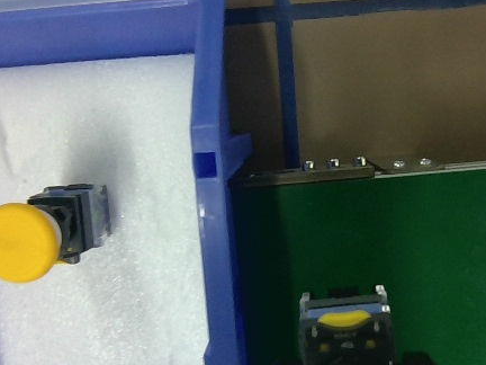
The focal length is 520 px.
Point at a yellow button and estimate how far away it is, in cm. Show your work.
Location: (18, 236)
Edges: (0, 277), (35, 208)
Apparent size = √((35 − 0)² + (277 − 208)²) = 77 px
Actual size ≈ 3.8 cm
Distance from the camera = focal length × actual size ÷ apparent size = 520 × 3.8 ÷ 77 = 25.7 cm
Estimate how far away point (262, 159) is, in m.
0.35
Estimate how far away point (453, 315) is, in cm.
29.4
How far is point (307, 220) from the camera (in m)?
0.28
